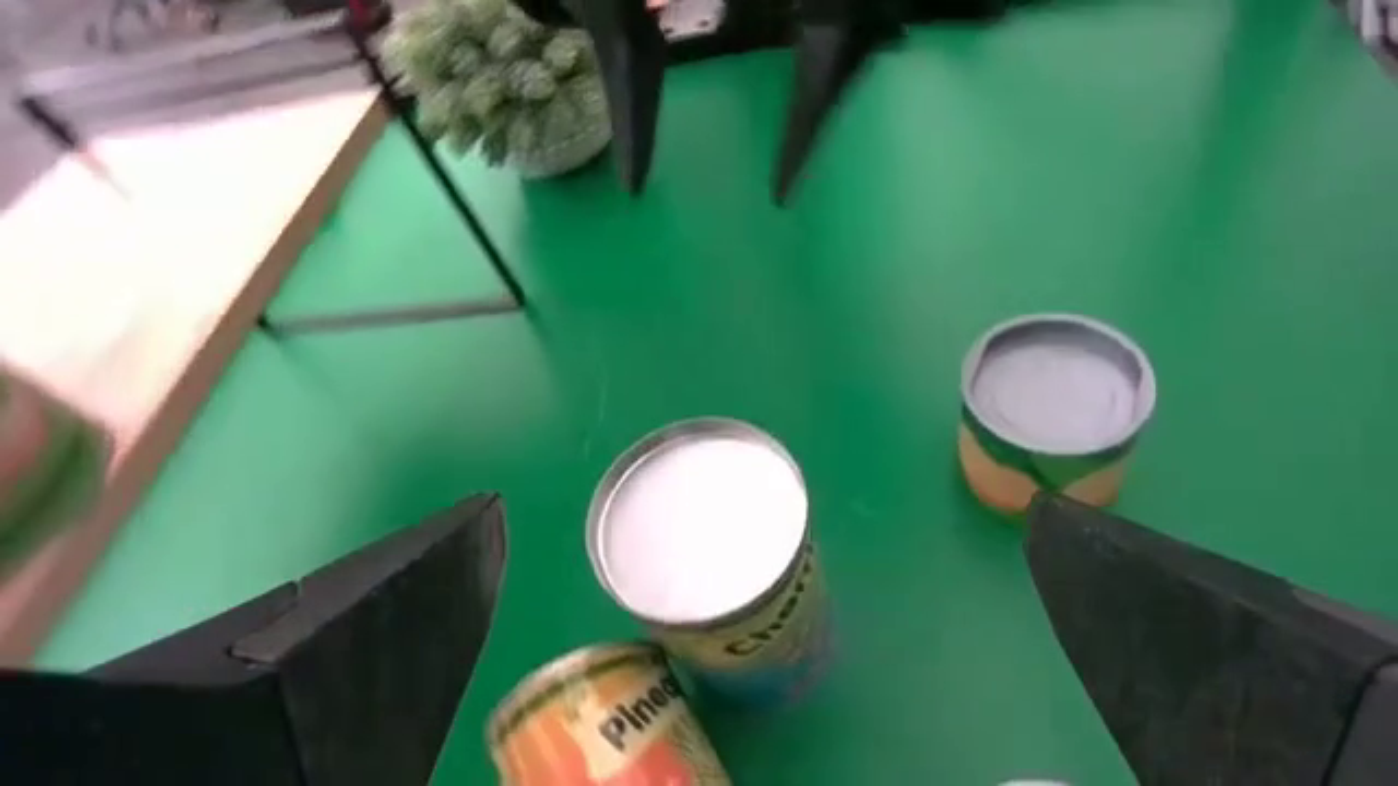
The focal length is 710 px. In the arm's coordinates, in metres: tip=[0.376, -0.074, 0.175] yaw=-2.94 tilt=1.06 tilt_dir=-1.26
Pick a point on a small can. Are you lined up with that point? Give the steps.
Small can: at (702, 546)
Where the gripper would land, going straight down: (841, 782)
Error right in the picture: about -0.028 m
Error up in the picture: about 0.041 m
Picture right, in the arm's axes = (cos(yaw), sin(yaw)) = (cos(-2.94), sin(-2.94)) = (-0.980, -0.200)
Picture up, in the arm's axes = (-sin(yaw), cos(yaw)) = (0.200, -0.980)
Move = error right * picture right + error up * picture up = -0.028 * (-0.980, -0.200) + 0.041 * (0.200, -0.980) = (0.036, -0.035) m
Target = tip + move = (0.376, -0.074) + (0.036, -0.035) = (0.412, -0.109) m
Length of the move = sqrt(0.036^2 + (-0.035)^2) = 0.050 m
Lined up (within 0.02 m)? 0.050 >= 0.02, so no
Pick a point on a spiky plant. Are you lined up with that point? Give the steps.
Spiky plant: at (496, 73)
Where the gripper would land, going straight down: (841, 782)
Error right in the picture: about -0.154 m
Error up in the picture: about 0.369 m
Picture right, in the arm's axes = (cos(yaw), sin(yaw)) = (cos(-2.94), sin(-2.94)) = (-0.980, -0.200)
Picture up, in the arm's axes = (-sin(yaw), cos(yaw)) = (0.200, -0.980)
Move = error right * picture right + error up * picture up = -0.154 * (-0.980, -0.200) + 0.369 * (0.200, -0.980) = (0.225, -0.331) m
Target = tip + move = (0.376, -0.074) + (0.225, -0.331) = (0.601, -0.405) m
Length of the move = sqrt(0.225^2 + (-0.331)^2) = 0.400 m
Lined up (within 0.02 m)? 0.400 >= 0.02, so no
